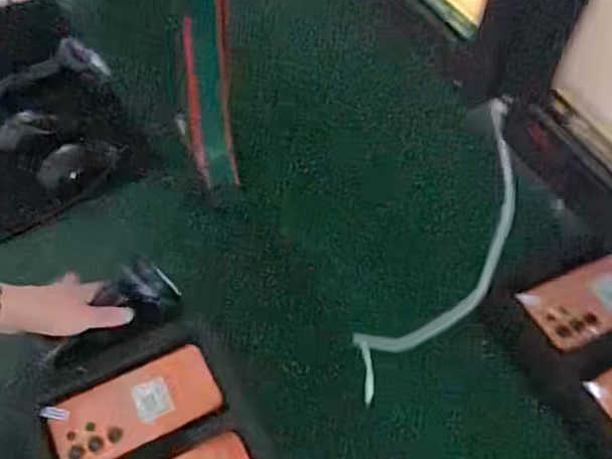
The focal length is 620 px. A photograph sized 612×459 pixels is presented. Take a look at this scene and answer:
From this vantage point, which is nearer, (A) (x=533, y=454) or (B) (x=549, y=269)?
(A) (x=533, y=454)

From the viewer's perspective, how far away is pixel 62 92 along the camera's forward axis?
33.51 inches

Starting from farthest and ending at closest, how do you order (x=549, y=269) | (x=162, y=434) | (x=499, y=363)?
1. (x=549, y=269)
2. (x=499, y=363)
3. (x=162, y=434)

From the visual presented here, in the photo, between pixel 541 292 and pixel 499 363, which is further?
pixel 541 292

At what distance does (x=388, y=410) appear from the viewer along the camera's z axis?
632 millimetres

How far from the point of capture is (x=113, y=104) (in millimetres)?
844

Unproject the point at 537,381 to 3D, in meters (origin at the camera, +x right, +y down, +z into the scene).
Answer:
(0.241, 0.161, 0.672)

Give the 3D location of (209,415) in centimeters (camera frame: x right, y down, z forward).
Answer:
(-9.9, 19.1, 62.2)

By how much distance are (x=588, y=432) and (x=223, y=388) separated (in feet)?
1.226

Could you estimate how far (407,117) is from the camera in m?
0.643

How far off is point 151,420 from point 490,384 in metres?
0.353

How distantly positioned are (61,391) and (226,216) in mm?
292

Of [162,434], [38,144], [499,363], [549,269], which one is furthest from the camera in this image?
[38,144]

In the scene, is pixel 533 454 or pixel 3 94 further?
pixel 3 94

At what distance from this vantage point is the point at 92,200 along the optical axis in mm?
822

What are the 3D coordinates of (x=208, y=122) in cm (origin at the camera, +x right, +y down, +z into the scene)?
(-12.6, -13.8, 78.7)

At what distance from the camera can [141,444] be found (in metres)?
0.599

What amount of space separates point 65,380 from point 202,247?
0.245 m

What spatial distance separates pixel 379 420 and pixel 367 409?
1.6cm

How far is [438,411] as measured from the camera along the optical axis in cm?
63.7

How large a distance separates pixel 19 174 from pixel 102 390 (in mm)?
363

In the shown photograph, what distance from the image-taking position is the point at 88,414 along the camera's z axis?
606 mm

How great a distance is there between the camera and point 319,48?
629 mm
